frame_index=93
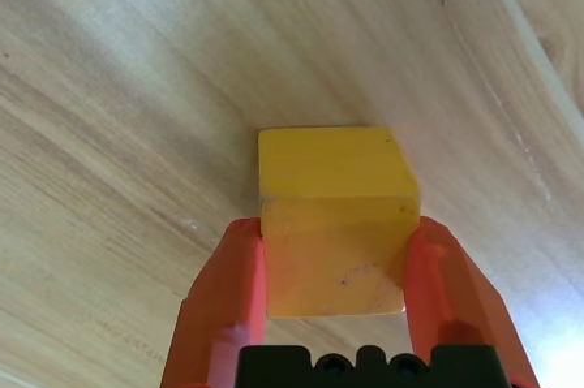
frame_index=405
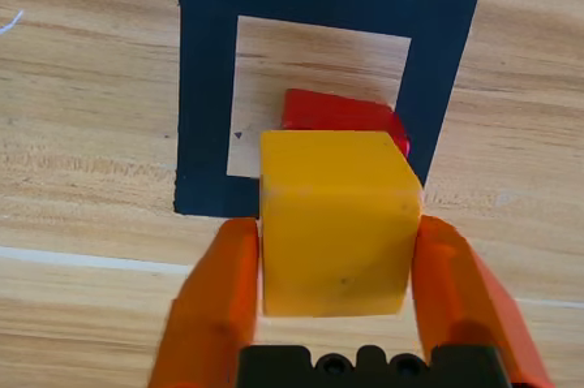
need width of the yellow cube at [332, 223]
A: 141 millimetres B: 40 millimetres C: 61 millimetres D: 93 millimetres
B
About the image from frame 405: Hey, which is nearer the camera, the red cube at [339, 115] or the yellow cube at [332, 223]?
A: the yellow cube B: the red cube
A
